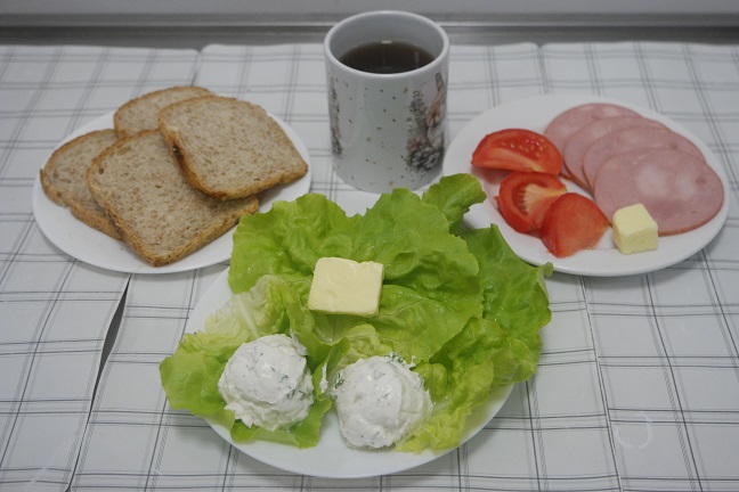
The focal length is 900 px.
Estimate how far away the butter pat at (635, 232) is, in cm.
57.4
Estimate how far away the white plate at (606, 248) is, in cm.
62.4
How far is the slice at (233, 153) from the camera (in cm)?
62.1
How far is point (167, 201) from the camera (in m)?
0.597
